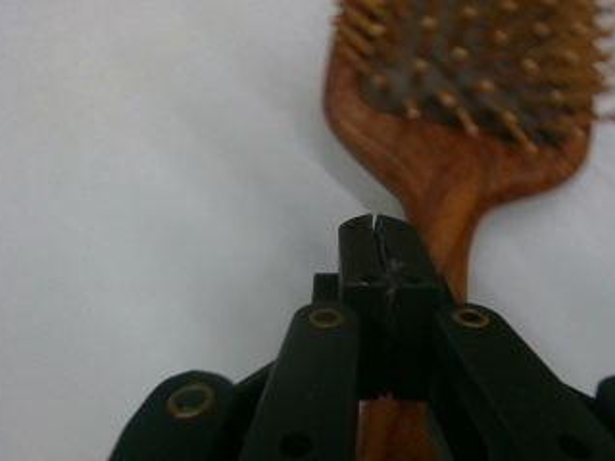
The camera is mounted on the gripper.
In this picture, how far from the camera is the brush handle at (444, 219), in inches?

3.9

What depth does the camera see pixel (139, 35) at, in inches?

5.5

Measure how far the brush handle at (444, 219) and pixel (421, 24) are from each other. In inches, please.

1.9

